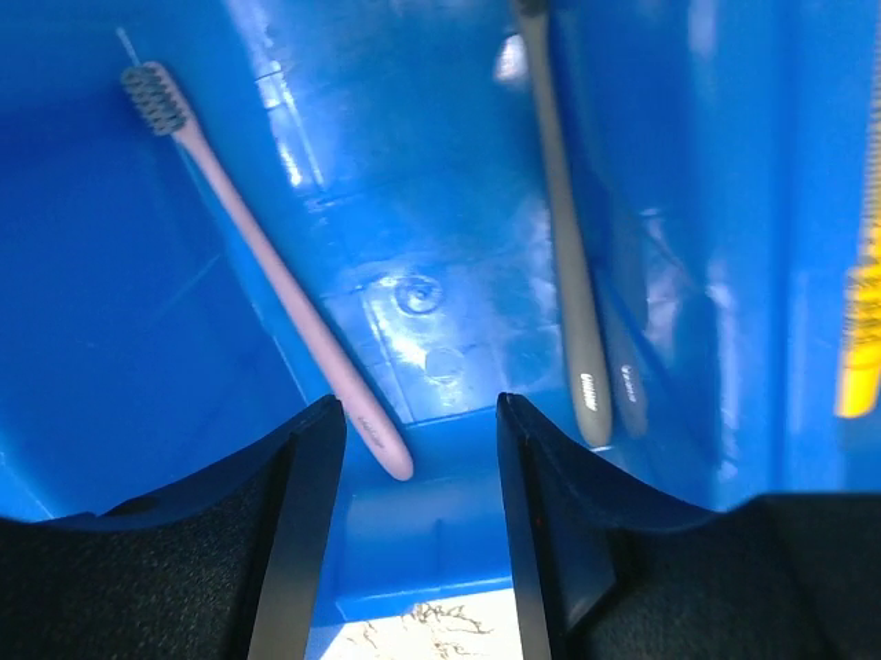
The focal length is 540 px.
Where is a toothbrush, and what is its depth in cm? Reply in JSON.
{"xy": [147, 83], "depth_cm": 15.7}
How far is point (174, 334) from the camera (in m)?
0.16
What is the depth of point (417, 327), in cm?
21.0
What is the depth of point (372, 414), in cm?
22.2
